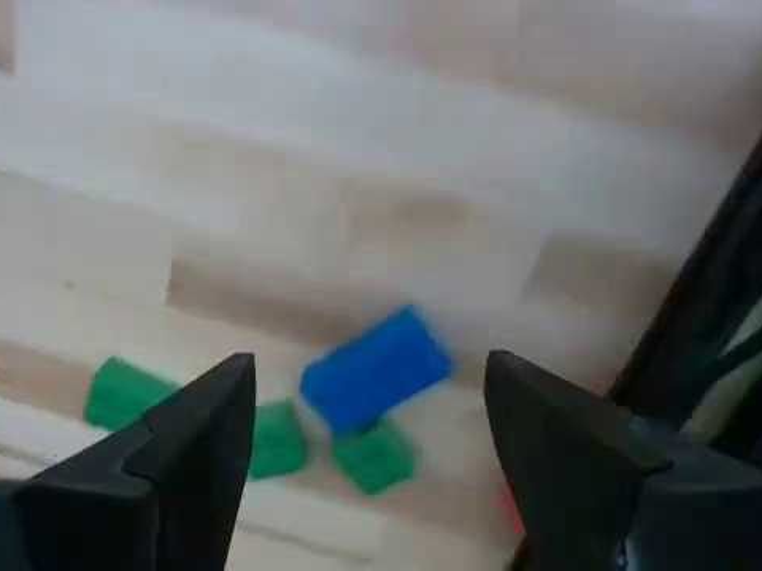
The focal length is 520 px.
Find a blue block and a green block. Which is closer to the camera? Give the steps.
Blue block: pixel (394, 362), depth ≈ 22.5 cm
Green block: pixel (372, 452), depth ≈ 25.1 cm
Compare the depths: 22.5 < 25.1
Closer: blue block
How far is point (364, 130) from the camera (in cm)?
20.9
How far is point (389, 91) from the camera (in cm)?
20.2
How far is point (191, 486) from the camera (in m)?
0.07
